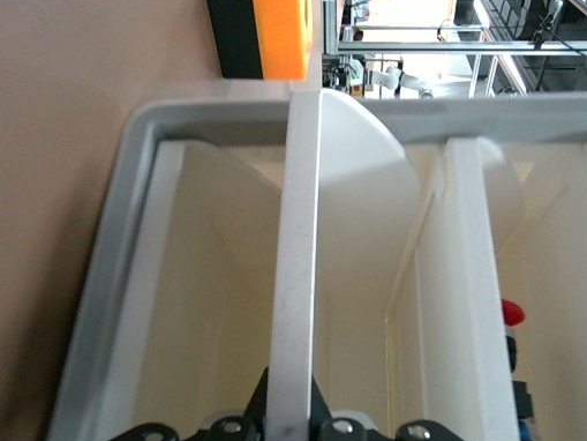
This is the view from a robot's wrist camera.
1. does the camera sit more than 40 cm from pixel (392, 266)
No.
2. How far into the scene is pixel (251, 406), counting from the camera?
I'd estimate 13.2 cm.
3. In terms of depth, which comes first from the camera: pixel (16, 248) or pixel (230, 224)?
Pixel (16, 248) is nearer the lens.
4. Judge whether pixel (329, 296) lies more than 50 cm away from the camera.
No.
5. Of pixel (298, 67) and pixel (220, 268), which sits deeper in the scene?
That's pixel (298, 67).
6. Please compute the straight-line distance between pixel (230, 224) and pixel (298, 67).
I'd say 14.7 cm.
